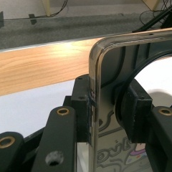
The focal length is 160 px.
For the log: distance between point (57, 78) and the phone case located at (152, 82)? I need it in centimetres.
16.2 cm.
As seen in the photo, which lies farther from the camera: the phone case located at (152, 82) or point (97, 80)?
The phone case located at (152, 82).
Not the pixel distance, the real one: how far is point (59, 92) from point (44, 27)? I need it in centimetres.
127.0 cm.
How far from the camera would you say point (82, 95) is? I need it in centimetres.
8.6 cm.
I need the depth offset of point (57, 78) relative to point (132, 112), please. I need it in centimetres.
18.5 cm.
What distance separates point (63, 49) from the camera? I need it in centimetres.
30.4 cm.
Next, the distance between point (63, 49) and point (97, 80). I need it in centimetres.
23.9 cm.
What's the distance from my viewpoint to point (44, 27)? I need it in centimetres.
134.5 cm.
